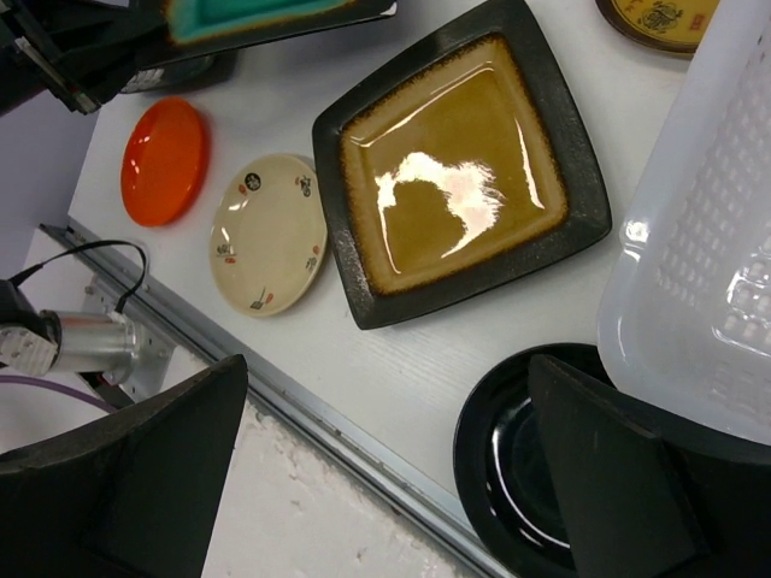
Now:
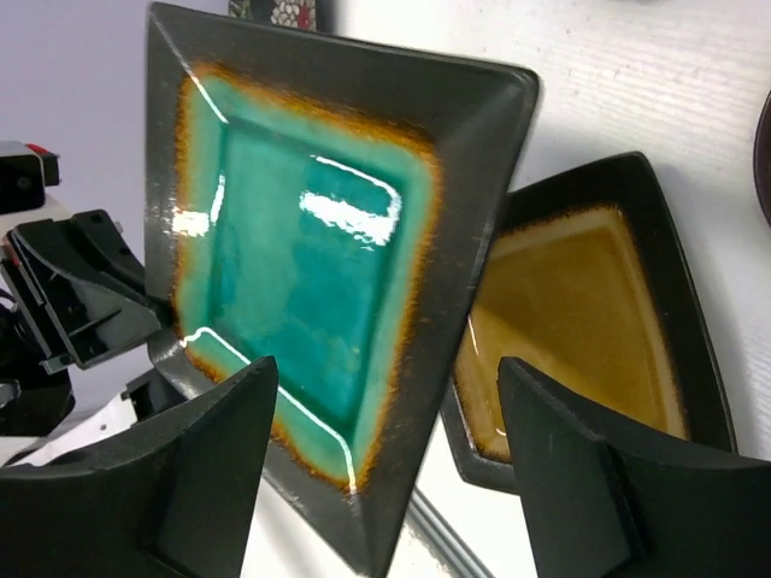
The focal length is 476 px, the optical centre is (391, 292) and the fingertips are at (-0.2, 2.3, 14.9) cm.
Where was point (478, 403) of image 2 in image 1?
[376, 253]
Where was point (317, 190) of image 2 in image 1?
out of view
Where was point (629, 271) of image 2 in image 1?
[509, 89]
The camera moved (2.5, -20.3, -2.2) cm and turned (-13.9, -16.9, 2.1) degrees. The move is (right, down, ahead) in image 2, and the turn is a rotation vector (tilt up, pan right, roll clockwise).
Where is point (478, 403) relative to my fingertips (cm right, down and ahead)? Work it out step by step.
In image 1: (376, 253)
Lens distortion: small
With the camera's turn undone = (376, 253) rotated by (13.9, 16.9, -2.1) degrees = (519, 125)
Parallax in y = 125 - 403 = -278 px
Pixels from centre = 125 - 292 = -167 px
Depth = (focal length × move down - pixels from centre × move ahead) / parallax = (476 × (-20.3) - (-167) × (-2.2)) / (-278) = (-9662.8 - 367.4) / (-278) = -10030.2 / (-278) = 36.1 cm
Right of the camera = (x - centre x) × depth / focal length = (478 - 391) × 36.1 / 476 = 6.6 cm
Down from the camera = (y - centre y) × depth / focal length = (403 - 292) × 36.1 / 476 = 8.4 cm
From the fingertips = (right, down, depth) - fingertips = (6.6, 8.4, 36.1) - (-0.2, 2.3, 14.9) = (6.8, 6.1, 21.2) cm
Would the fingertips close on that exact spot? no
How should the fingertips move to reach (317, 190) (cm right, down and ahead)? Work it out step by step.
In image 1: out of view, so can't triangulate
Depth ≈ 18.8 cm
Right of the camera = (x - centre x) × depth / focal length = (317 - 391) × 18.8 / 476 = -2.9 cm
Down from the camera = (y - centre y) × depth / focal length = (190 - 292) × 18.8 / 476 = -4.0 cm
From the fingertips = (right, down, depth) - fingertips = (-2.9, -4.0, 18.8) - (-0.2, 2.3, 14.9) = (-2.7, -6.3, 3.9) cm
Would the fingertips close on that exact spot? no
